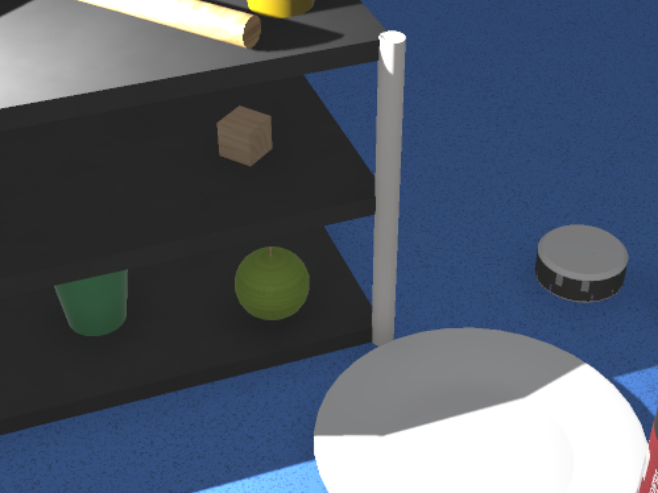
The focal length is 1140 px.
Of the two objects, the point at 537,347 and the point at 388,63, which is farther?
the point at 537,347

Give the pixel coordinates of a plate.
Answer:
(480, 452)

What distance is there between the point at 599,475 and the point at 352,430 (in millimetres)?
200

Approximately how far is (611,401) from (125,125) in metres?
0.491

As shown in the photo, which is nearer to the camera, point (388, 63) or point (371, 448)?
point (388, 63)

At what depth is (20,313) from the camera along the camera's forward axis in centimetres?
105.4

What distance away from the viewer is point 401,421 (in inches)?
37.92

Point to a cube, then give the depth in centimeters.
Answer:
[244,135], 96.7 centimeters

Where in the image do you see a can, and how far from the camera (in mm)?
(580, 264), 1078 mm

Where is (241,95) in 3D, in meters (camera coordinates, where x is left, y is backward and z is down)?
(0.082, -1.078, -0.142)

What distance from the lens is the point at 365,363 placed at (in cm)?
99.9

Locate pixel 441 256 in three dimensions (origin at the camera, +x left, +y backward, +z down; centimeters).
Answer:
(-11.2, -114.5, 1.0)

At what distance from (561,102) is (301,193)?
1.764ft

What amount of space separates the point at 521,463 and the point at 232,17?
0.420 m

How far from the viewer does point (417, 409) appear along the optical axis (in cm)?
97.4

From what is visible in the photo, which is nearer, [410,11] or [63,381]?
[63,381]

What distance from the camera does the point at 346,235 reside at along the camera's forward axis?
1.174 meters

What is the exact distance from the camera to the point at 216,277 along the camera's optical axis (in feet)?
3.587

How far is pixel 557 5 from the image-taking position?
1580 millimetres

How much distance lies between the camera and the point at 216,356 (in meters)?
1.007
